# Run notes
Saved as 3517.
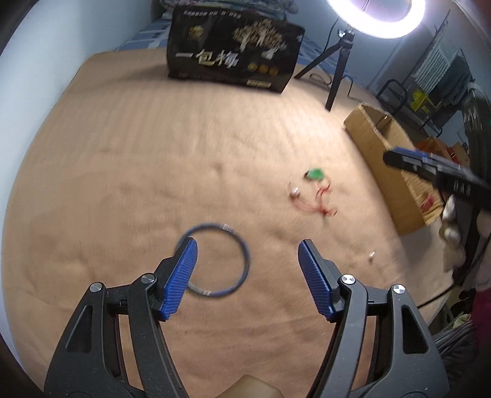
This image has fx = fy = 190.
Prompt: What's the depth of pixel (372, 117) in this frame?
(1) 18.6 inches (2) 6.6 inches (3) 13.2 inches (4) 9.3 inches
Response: 3

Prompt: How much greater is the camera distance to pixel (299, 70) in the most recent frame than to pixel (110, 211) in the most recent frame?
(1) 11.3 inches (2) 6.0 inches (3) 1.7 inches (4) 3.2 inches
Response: 1

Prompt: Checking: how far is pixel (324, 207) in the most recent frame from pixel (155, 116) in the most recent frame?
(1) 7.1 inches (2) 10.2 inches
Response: 2

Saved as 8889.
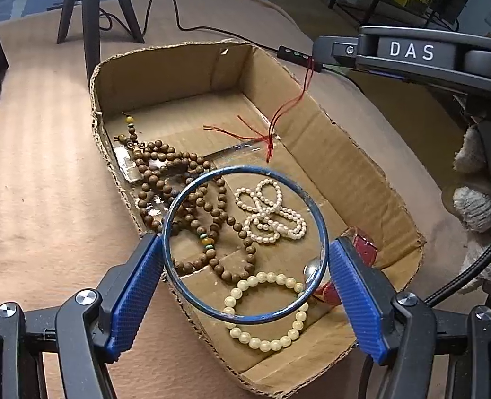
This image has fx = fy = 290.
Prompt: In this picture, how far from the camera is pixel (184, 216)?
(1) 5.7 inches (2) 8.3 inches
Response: 2

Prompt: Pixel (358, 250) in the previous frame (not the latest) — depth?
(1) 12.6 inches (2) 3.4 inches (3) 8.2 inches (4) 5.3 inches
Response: 3

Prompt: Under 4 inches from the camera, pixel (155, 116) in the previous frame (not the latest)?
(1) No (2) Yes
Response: 1

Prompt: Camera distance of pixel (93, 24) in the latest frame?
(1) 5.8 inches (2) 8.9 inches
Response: 2

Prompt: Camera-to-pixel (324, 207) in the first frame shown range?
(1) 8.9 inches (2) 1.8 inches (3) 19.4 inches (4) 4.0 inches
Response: 1

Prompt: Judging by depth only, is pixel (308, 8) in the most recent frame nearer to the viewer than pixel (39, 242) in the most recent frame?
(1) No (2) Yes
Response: 1

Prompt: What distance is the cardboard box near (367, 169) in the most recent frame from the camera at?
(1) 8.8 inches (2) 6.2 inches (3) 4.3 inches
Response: 1

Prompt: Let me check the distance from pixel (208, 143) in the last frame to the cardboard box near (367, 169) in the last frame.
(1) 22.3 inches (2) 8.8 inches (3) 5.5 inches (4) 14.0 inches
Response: 3

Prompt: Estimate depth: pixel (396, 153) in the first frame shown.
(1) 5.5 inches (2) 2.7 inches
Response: 1

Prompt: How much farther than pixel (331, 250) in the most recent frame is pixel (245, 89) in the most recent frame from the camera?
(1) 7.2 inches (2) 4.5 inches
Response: 1

